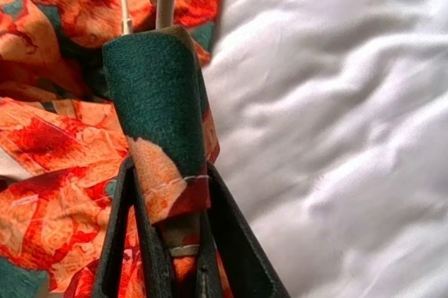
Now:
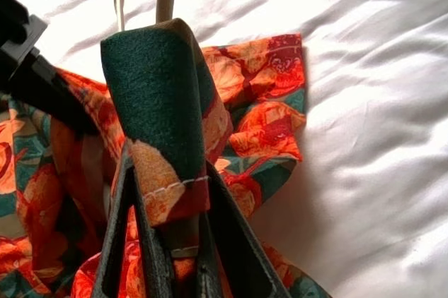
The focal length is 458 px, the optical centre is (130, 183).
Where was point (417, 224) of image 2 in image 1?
[322, 163]
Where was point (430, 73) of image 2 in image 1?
out of view
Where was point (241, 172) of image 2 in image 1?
hidden
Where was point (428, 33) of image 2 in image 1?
out of view
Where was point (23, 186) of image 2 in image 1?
out of view
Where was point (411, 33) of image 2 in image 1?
out of view
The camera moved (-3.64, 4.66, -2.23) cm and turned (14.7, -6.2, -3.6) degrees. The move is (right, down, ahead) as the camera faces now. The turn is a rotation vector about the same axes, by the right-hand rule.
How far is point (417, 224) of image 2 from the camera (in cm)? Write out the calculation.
Match in image 1: (322, 163)
Lens distortion: too large to triangulate
Depth by eye: about 32.4 cm
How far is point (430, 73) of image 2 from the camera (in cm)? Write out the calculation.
Match in image 1: out of view, so can't triangulate
Depth by eye: about 36.5 cm
